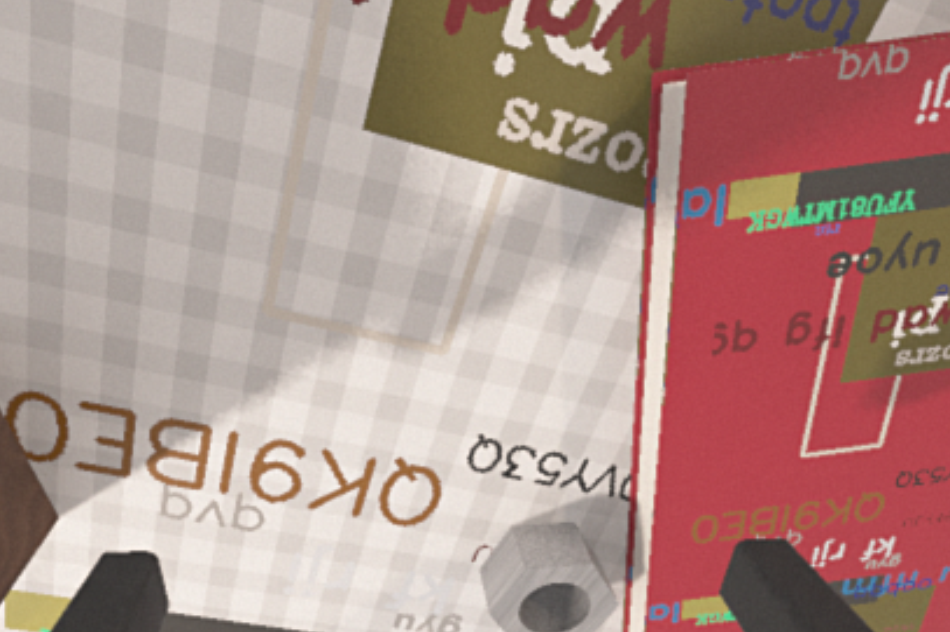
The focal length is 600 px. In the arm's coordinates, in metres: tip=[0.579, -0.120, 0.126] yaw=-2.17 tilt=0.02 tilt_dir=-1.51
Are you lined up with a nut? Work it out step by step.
Nut: at (552, 605)
Going straight down, the gripper lands at: (427, 435)
Offset right in the picture ≈ 0.031 m
Offset up in the picture ≈ -0.045 m
Picture right, in the arm's axes = (cos(yaw), sin(yaw)) = (cos(-2.17), sin(-2.17)) = (-0.564, -0.826)
Picture up, in the arm's axes = (-sin(yaw), cos(yaw)) = (0.826, -0.564)
Move = offset right · picture right + offset up · picture up = 0.031 · (-0.564, -0.826) + (-0.045) · (0.826, -0.564) = (-0.055, 0.000) m
New position = tip + move = (0.579, -0.120) + (-0.055, 0.000) = (0.524, -0.120) m
Length of the move = √((-0.055)² + 0.000²) = 0.055 m
Lined up (within 0.02 m)? 0.055 ≥ 0.02, so no
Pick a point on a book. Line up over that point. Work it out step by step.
Book: at (813, 390)
Going straight down, the gripper lands at: (427, 435)
Offset right in the picture ≈ 0.071 m
Offset up in the picture ≈ 0.017 m
Picture right, in the arm's axes = (cos(yaw), sin(yaw)) = (cos(-2.17), sin(-2.17)) = (-0.564, -0.826)
Picture up, in the arm's axes = (-sin(yaw), cos(yaw)) = (0.826, -0.564)
Move = offset right · picture right + offset up · picture up = 0.071 · (-0.564, -0.826) + 0.017 · (0.826, -0.564) = (-0.026, -0.068) m
New position = tip + move = (0.579, -0.120) + (-0.026, -0.068) = (0.553, -0.188) m
Length of the move = √((-0.026)² + (-0.068)²) = 0.073 m
Already lined up (within 0.02 m)? 0.073 ≥ 0.02, so no
